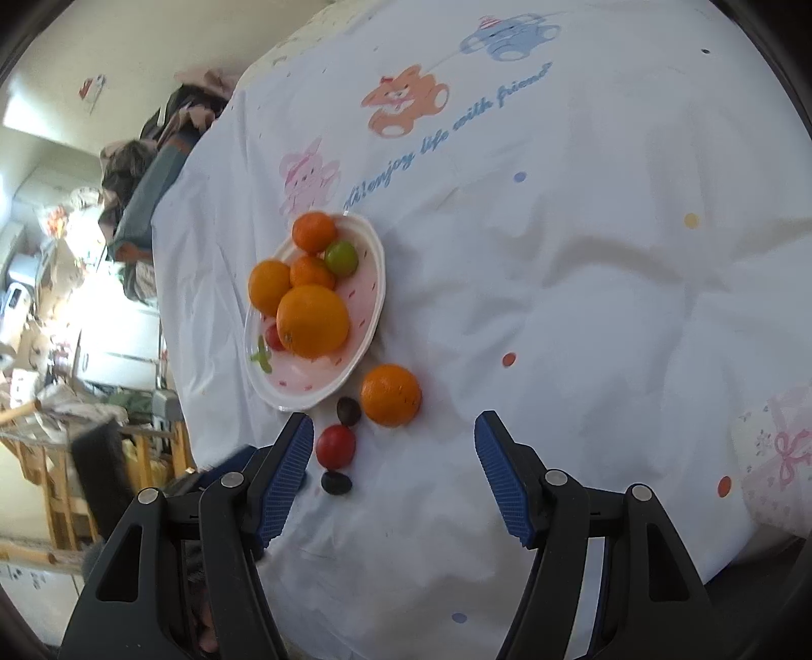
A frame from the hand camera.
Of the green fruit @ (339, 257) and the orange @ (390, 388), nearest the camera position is the orange.
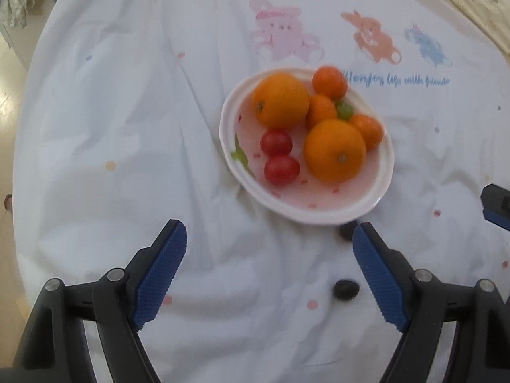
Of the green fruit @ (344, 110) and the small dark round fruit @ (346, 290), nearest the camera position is the small dark round fruit.
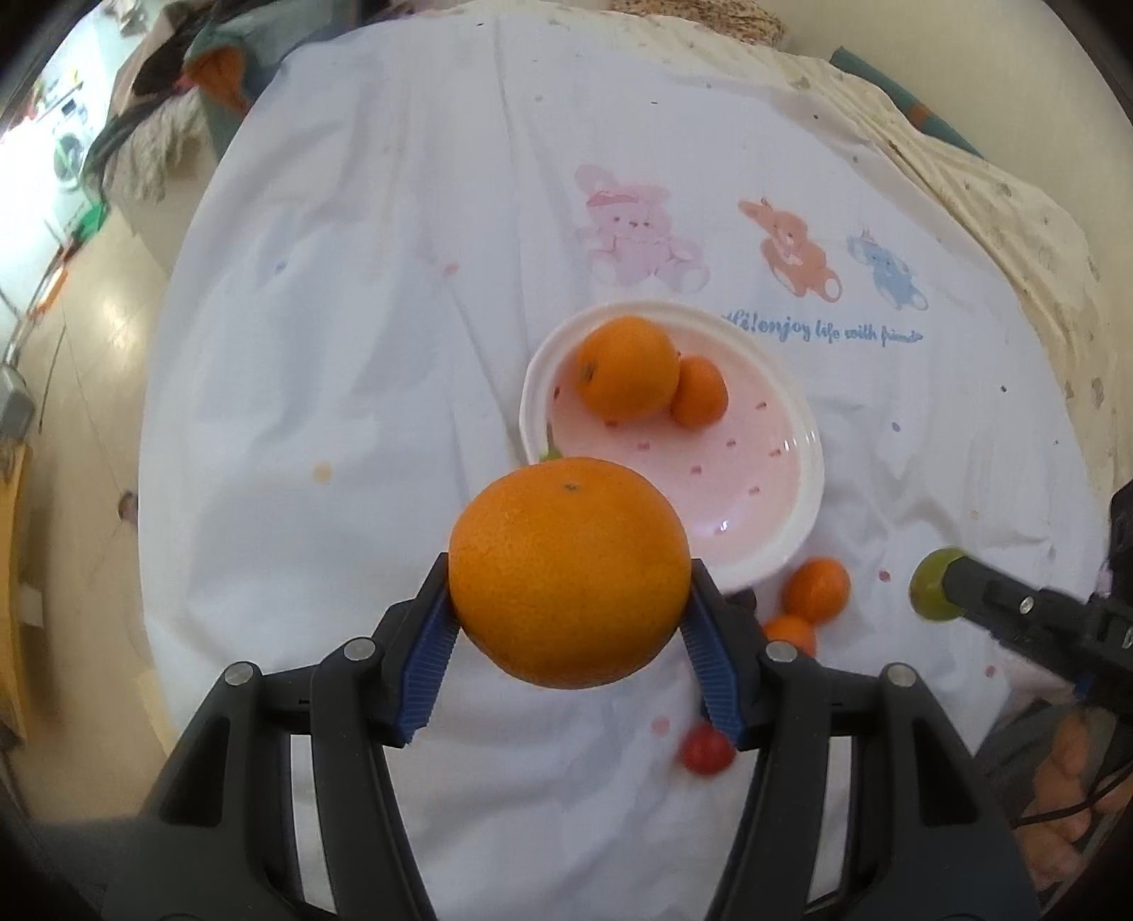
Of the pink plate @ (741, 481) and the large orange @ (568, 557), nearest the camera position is the large orange.
